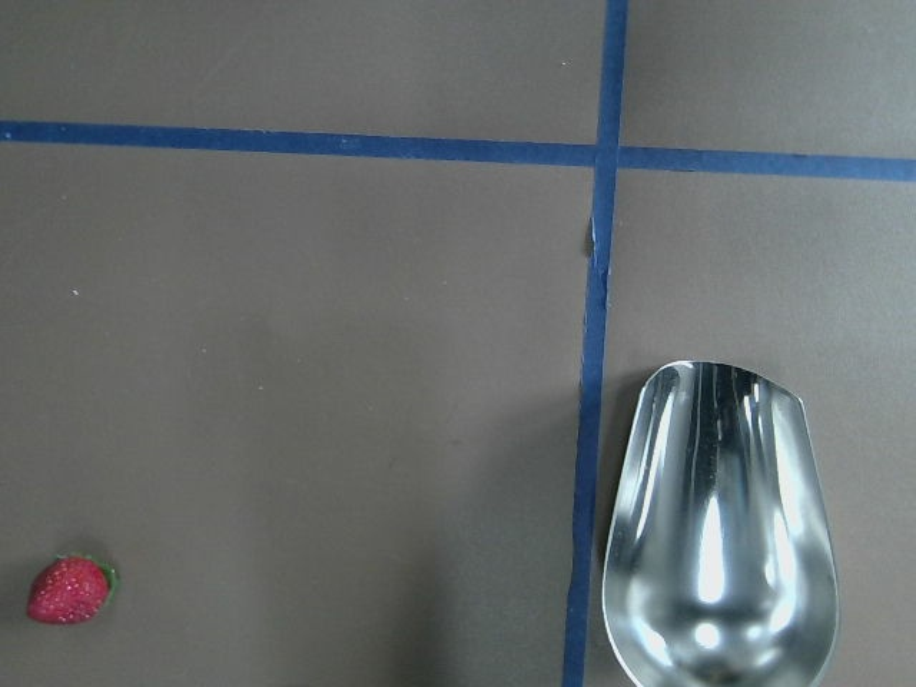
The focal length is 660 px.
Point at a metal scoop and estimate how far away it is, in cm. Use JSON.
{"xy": [720, 573], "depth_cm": 29.4}
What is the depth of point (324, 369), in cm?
31.8
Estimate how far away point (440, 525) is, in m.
0.32
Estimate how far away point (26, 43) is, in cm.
31.8
